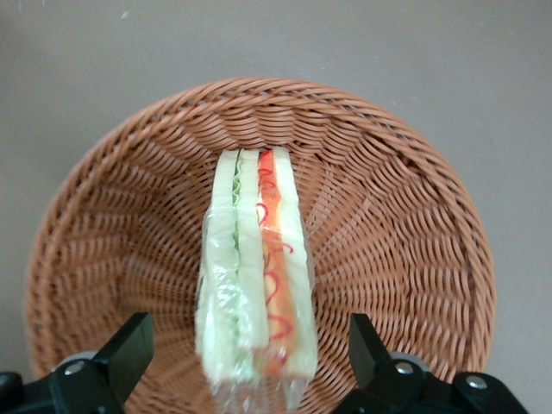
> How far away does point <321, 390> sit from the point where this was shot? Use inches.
It's roughly 10.2 in from the lens.
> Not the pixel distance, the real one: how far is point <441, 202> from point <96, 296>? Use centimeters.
The distance is about 24.1 cm.
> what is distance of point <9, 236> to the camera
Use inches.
Point <9, 236> sits about 9.9 in away.
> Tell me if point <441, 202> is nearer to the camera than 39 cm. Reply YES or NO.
YES.
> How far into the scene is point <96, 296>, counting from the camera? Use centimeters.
About 23.3 cm from the camera.
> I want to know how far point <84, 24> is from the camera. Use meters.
Close to 0.240 m.
